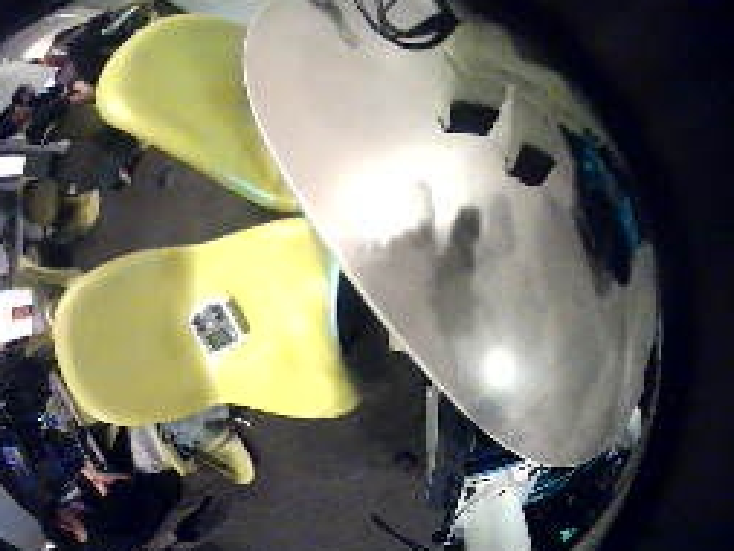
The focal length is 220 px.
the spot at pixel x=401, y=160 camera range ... 16.7cm
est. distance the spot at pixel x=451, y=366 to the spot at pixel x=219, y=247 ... 56.3cm
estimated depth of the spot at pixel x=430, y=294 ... 16.4cm
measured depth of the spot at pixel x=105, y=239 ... 98.1cm
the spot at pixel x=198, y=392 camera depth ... 42.3cm
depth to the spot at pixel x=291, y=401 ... 47.3cm
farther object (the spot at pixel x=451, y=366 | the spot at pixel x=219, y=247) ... the spot at pixel x=219, y=247
